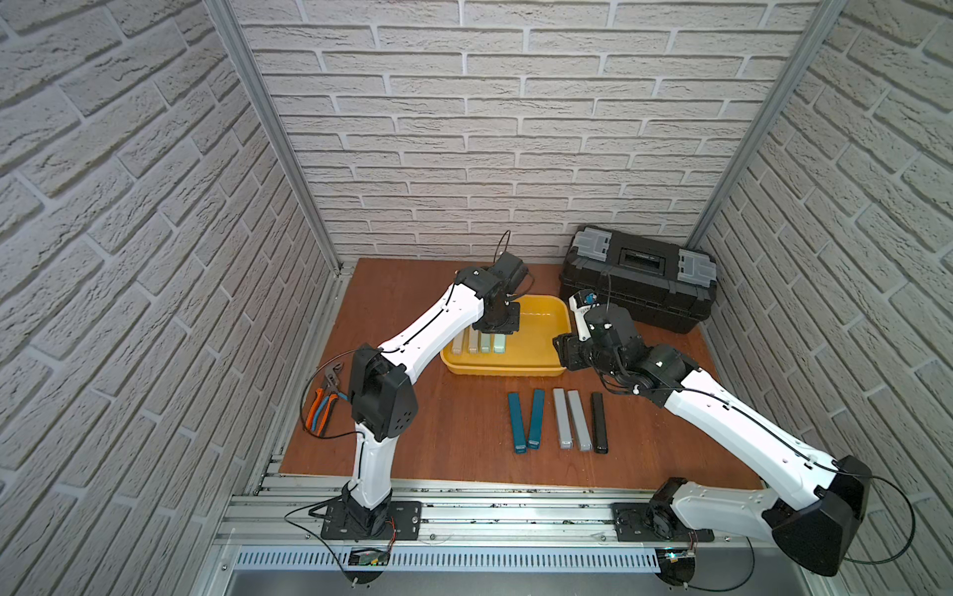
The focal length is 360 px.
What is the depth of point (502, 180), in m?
1.03
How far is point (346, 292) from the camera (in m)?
1.18
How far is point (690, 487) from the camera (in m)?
0.64
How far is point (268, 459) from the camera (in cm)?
87.1
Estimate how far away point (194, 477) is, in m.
0.68
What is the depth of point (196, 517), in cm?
68.5
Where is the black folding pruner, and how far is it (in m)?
(597, 399), 0.901 m
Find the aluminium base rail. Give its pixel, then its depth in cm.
(286, 523), 67.9 cm
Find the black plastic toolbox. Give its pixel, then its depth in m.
(669, 286), 0.957 m
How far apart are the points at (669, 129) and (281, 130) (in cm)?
97.7
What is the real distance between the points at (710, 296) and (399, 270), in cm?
93.9
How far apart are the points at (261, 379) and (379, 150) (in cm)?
65.4
